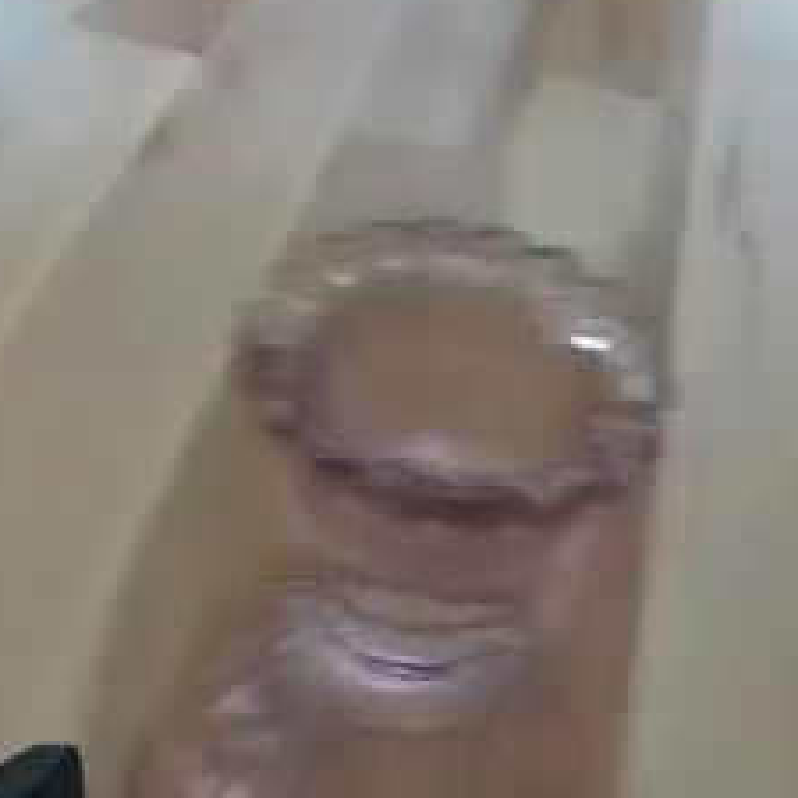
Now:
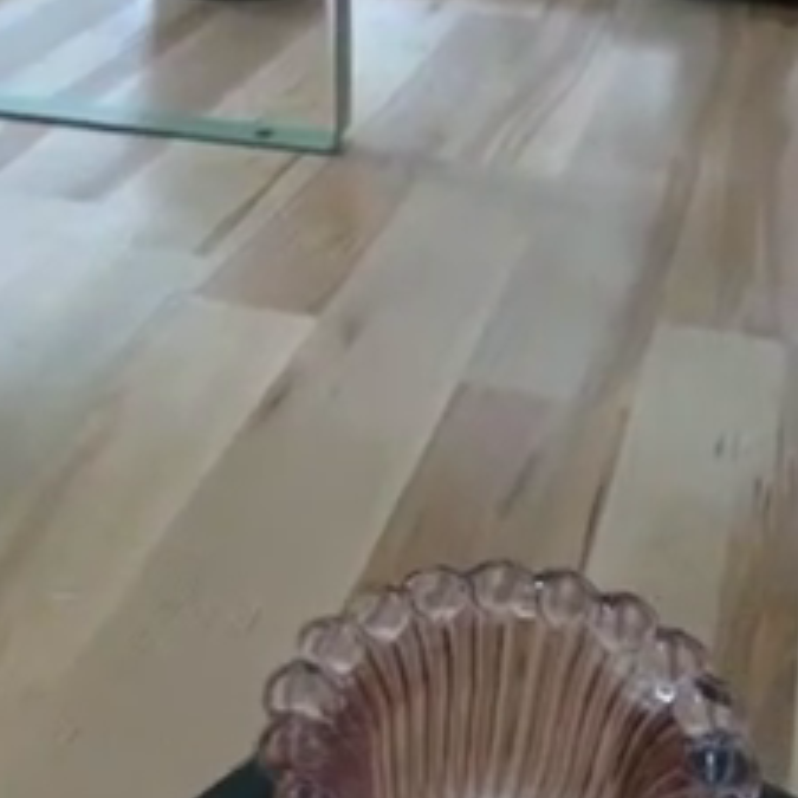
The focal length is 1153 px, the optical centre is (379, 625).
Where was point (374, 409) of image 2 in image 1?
[259, 151]
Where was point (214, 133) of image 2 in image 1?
out of view
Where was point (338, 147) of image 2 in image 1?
out of view
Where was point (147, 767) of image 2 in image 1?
[49, 487]
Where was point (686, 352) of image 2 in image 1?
[568, 108]
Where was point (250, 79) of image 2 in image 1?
out of view
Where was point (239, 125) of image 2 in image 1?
out of view
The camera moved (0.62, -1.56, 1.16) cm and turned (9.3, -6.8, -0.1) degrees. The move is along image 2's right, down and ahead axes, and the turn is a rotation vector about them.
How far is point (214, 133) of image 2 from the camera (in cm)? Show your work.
In image 1: out of view, so can't triangulate
Depth by eye ≈ 40.8 cm
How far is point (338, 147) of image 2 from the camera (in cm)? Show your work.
In image 1: out of view, so can't triangulate
Depth by eye ≈ 40.0 cm
